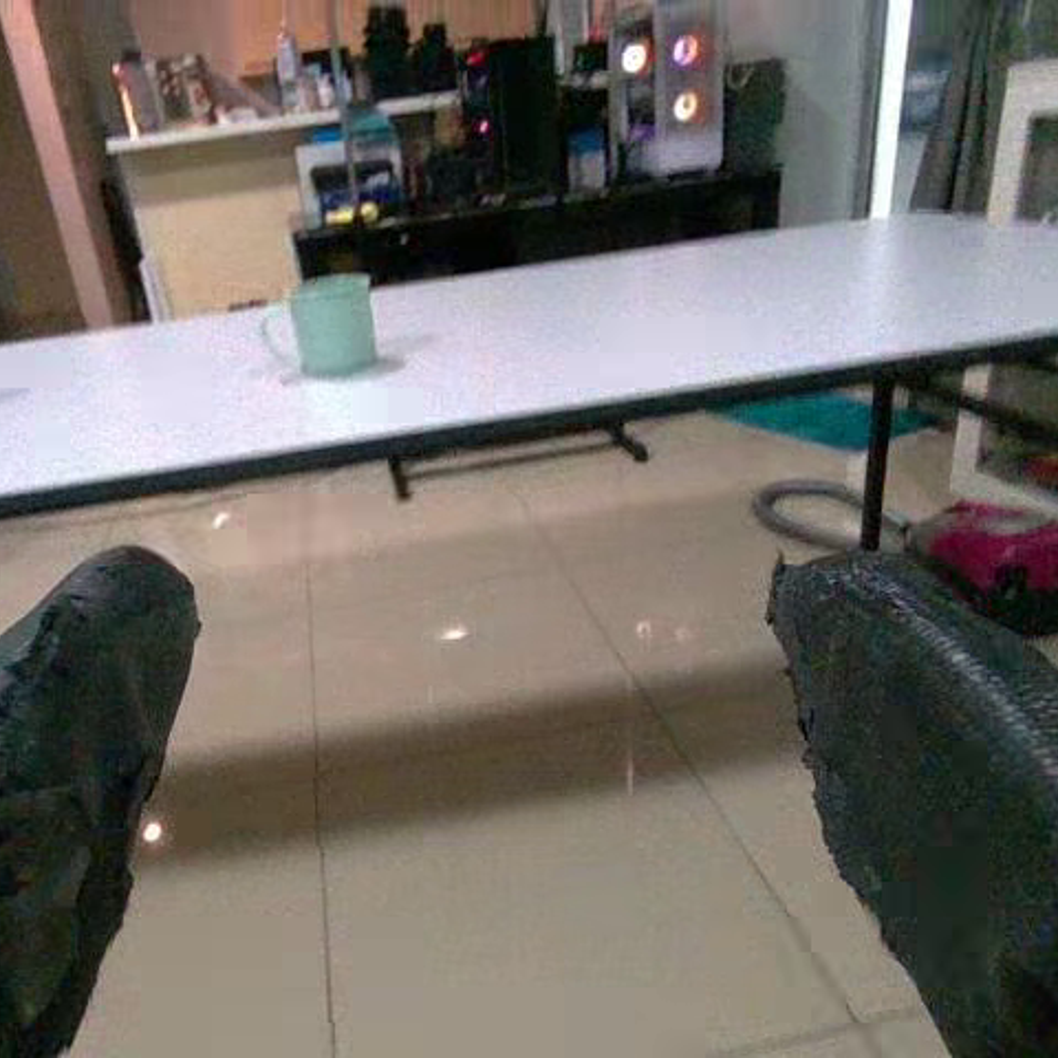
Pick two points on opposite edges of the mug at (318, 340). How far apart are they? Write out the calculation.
True span: about 8.9 cm
Edges: (312, 280), (322, 376)
Span in pixels = sqrt((322 - 312)^2 + (376 - 280)^2) = 97 px
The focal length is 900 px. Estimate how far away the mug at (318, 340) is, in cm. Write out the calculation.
Distance = focal length * true span / span in pixels = 900 * 8.9 / 97 = 82.6 cm
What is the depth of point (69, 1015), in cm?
6.7
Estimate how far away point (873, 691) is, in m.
0.079
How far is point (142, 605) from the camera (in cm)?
8.8
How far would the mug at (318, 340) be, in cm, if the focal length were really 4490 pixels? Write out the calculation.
Distance = focal length * true span / span in pixels = 4490 * 8.9 / 97 = 412.0 cm
